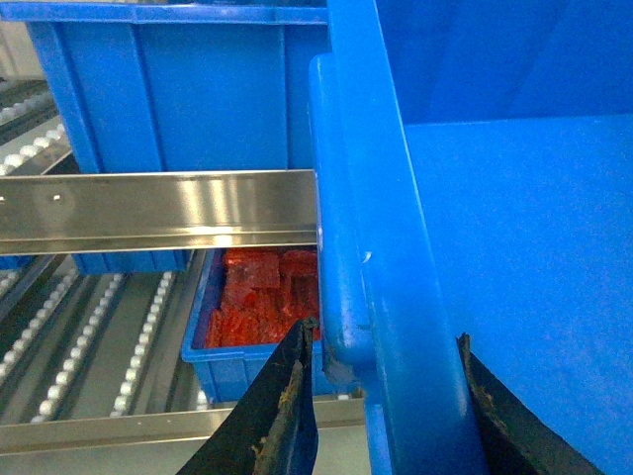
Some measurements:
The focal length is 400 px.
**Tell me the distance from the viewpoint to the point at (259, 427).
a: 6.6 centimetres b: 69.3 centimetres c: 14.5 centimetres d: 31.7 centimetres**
a: 6.6 centimetres

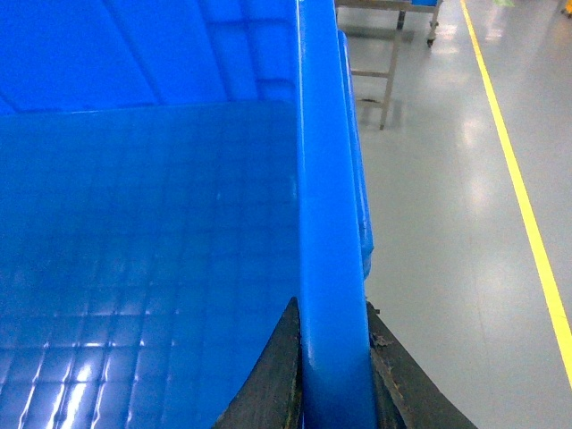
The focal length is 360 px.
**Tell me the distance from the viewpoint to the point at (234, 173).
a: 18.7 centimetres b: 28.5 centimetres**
b: 28.5 centimetres

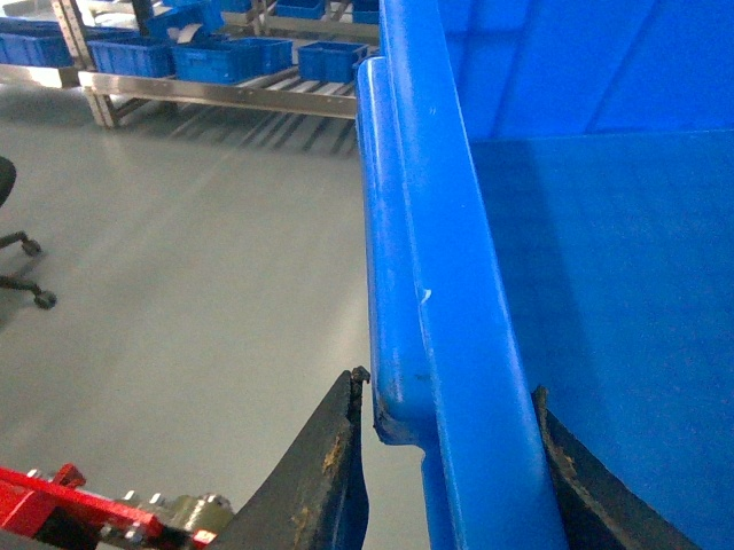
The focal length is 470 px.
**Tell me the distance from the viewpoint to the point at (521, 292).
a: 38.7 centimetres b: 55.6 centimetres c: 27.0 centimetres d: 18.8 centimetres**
c: 27.0 centimetres

